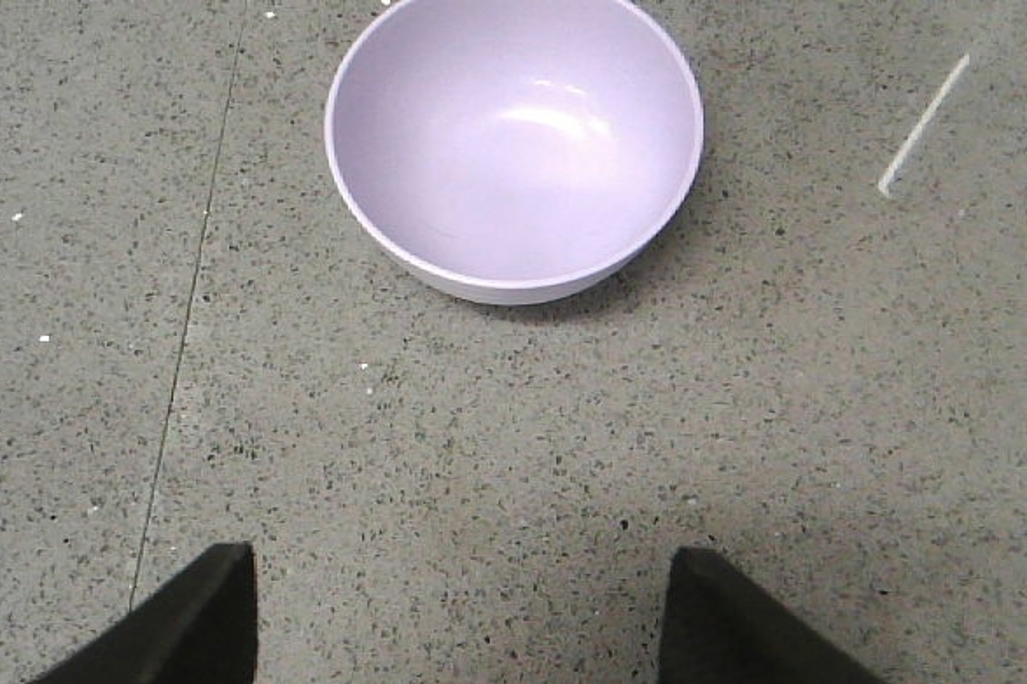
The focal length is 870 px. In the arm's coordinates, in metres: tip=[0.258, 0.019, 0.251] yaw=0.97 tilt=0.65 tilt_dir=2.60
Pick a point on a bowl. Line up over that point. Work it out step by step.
Bowl: pixel (515, 140)
Where the gripper would land: (480, 630)
Error right in the image ≈ 0.012 m
Error up in the image ≈ 0.196 m
Image right, in the arm's axes = (cos(yaw), sin(yaw)) = (cos(0.97), sin(0.97)) = (0.565, 0.825)
Image up, in the arm's axes = (-sin(yaw), cos(yaw)) = (-0.825, 0.565)
Move = error right * image right + error up * image up = 0.012 * (0.565, 0.825) + 0.196 * (-0.825, 0.565) = (-0.155, 0.121) m
Goal = tip + move = (0.258, 0.019) + (-0.155, 0.121) = (0.103, 0.140) m
Length of the move = sqrt((-0.155)^2 + 0.121^2) = 0.197 m
Lined up to begin with (within 0.02 m)? 0.197 >= 0.02, so no
